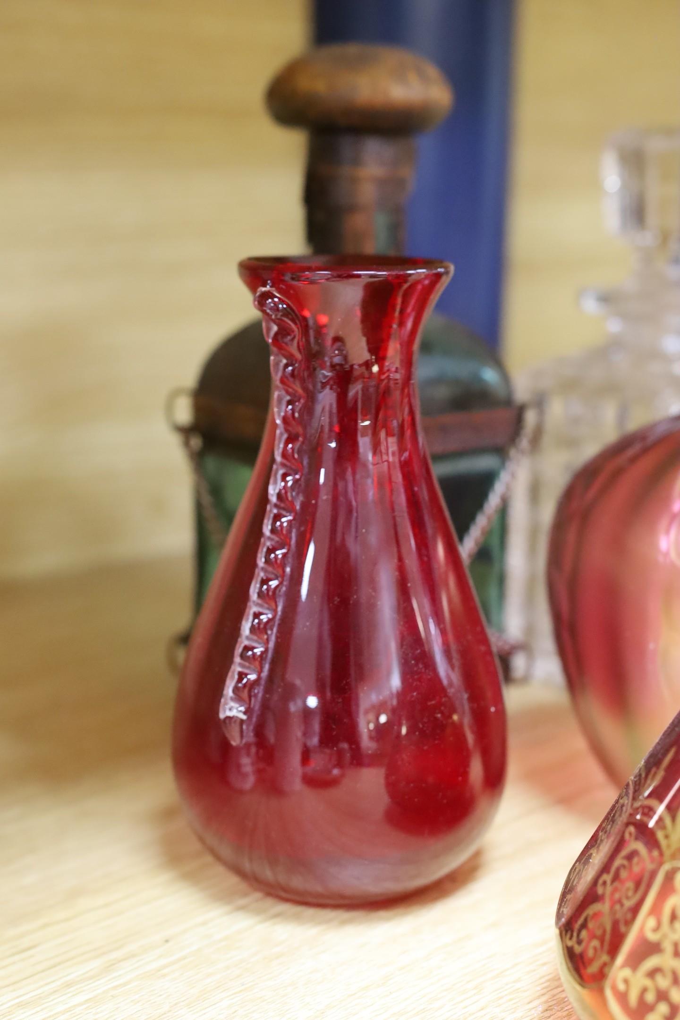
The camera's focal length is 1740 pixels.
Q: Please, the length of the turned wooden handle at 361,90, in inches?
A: About 2.5 in.
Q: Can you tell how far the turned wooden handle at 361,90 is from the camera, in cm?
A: About 59.7 cm.
